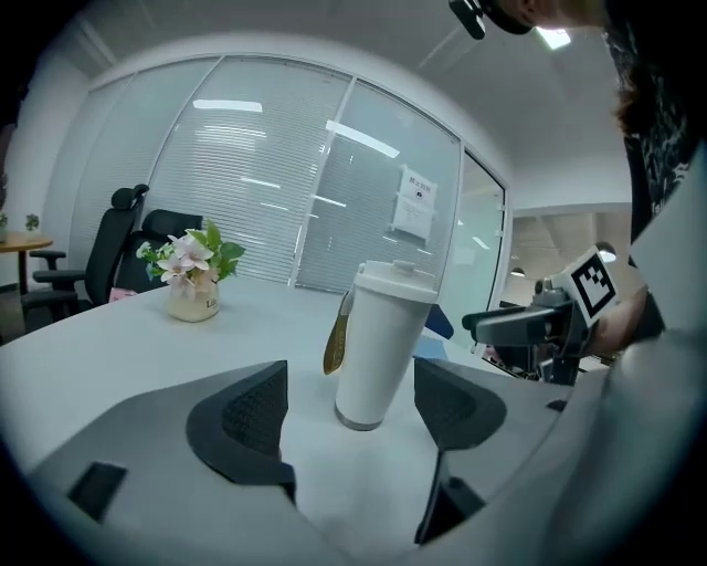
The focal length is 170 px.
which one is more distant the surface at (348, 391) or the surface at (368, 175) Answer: the surface at (368, 175)
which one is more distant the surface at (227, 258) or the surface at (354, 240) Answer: the surface at (354, 240)
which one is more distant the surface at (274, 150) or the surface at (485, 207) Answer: the surface at (485, 207)
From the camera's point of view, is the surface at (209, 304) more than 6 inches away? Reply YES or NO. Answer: YES
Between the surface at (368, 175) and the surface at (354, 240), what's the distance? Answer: 16.2 inches
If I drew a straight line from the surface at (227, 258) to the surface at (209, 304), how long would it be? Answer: 4.4 inches
